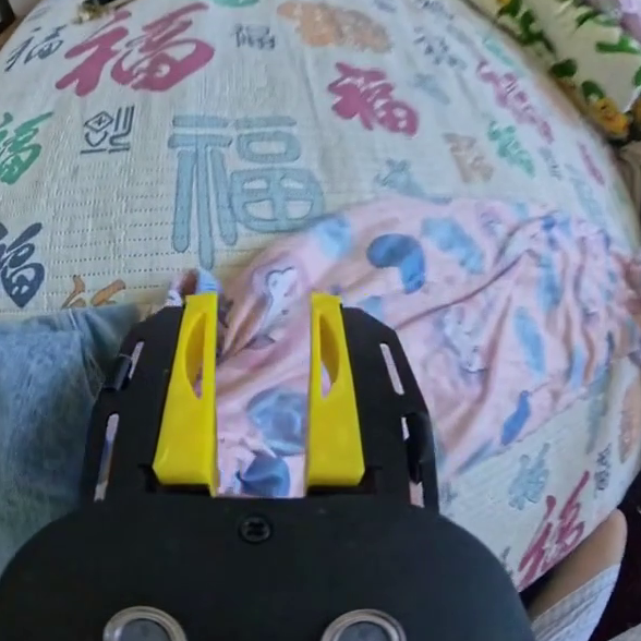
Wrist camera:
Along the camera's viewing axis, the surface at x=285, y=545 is 4.7 cm out.
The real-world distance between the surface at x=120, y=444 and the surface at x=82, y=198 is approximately 20.0 cm.
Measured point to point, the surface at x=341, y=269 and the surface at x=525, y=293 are 20.5 cm apart.
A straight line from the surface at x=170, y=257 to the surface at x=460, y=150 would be 31.0 cm long.
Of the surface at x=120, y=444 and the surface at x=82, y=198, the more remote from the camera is the surface at x=82, y=198.
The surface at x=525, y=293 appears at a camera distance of 27.8 cm.
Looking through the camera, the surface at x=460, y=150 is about 28.6 cm away.
